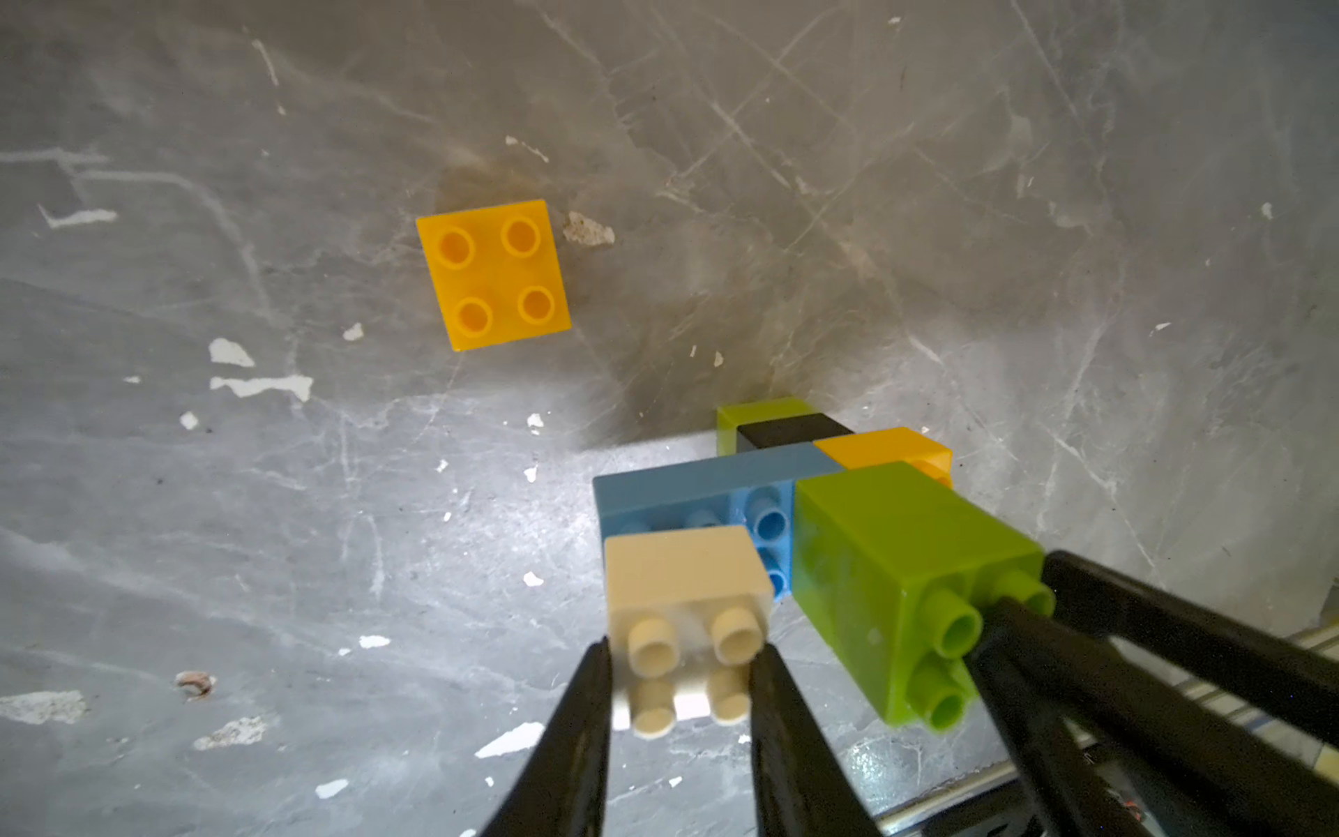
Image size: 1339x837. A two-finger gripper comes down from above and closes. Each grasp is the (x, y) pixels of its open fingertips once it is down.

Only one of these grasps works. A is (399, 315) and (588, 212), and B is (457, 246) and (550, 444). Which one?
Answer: A

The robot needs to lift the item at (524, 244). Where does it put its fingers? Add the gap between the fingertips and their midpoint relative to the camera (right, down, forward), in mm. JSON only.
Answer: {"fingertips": [[401, 293], [596, 259]], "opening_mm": 54, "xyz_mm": [-48, -36, 133]}

